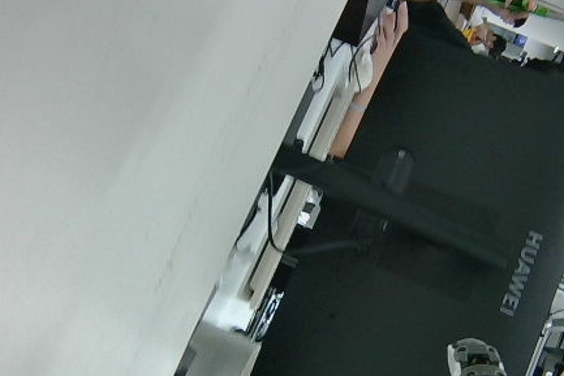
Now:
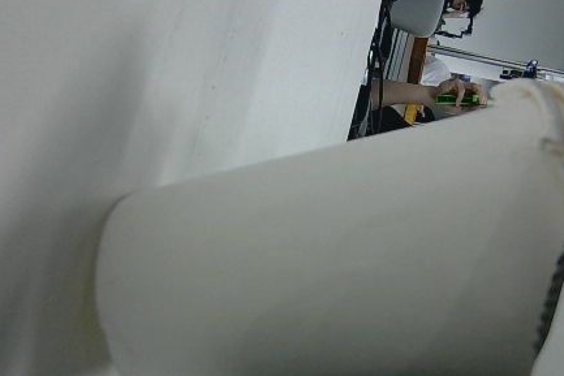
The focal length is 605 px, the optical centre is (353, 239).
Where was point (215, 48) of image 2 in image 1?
out of view
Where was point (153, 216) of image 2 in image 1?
out of view
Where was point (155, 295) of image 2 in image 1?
out of view
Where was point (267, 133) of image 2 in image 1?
out of view
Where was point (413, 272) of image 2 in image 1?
out of view
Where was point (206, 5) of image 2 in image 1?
out of view
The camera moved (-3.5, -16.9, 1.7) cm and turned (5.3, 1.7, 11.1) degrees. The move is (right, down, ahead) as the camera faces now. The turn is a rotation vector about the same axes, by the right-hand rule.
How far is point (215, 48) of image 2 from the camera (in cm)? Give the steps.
In image 1: out of view, so can't triangulate
Depth by eye ≈ 21.4 cm
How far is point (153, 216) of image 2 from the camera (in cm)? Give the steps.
In image 1: out of view, so can't triangulate
Depth by eye ≈ 14.7 cm
